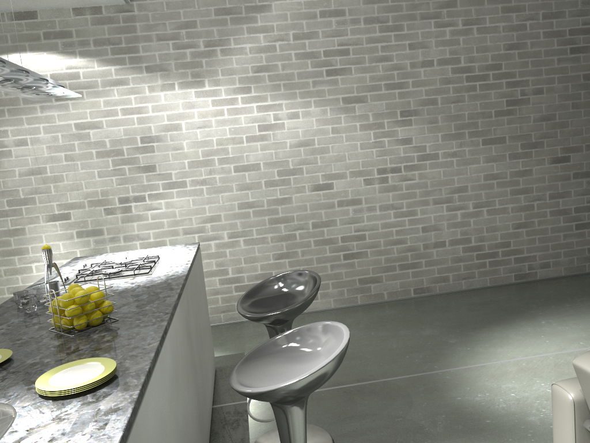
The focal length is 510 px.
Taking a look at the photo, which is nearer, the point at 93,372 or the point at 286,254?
the point at 93,372

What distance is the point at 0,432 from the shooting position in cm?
123

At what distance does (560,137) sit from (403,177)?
1.66 m

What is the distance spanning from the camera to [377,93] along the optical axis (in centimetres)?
483

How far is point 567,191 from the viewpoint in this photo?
5176mm

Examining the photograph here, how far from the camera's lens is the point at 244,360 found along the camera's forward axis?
1.91 meters

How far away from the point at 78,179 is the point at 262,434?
294 centimetres

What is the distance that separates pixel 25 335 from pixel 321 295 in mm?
3312

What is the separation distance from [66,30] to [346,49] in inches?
97.7

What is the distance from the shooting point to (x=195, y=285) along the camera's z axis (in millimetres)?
3106

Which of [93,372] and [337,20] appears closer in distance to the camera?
[93,372]

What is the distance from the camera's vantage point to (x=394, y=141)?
4.90 m

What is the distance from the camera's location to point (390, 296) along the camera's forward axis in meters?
5.09

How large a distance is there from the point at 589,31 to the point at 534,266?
2.37 metres

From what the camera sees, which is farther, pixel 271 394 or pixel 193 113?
pixel 193 113

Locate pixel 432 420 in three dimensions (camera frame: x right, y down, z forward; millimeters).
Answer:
(772, 1118, 2871)

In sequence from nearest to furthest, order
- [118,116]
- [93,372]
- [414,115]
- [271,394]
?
[93,372] < [271,394] < [118,116] < [414,115]

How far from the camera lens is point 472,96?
16.2 ft

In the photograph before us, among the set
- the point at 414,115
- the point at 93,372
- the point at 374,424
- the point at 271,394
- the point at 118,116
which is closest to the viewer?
the point at 93,372

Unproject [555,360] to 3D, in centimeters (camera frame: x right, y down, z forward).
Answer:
(175, 93, 345)

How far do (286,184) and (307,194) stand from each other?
0.76 ft

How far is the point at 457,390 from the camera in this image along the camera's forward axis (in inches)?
125

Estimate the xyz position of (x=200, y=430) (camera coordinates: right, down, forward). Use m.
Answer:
(-0.47, 1.03, 2.53)
